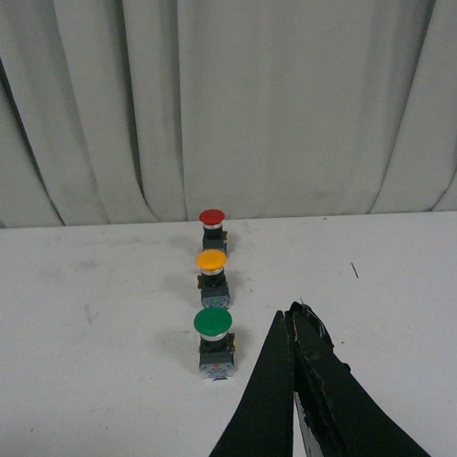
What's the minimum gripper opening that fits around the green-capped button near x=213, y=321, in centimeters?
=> 4 cm
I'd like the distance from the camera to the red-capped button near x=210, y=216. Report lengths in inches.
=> 22 in
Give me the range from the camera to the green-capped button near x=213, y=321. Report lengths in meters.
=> 0.37 m
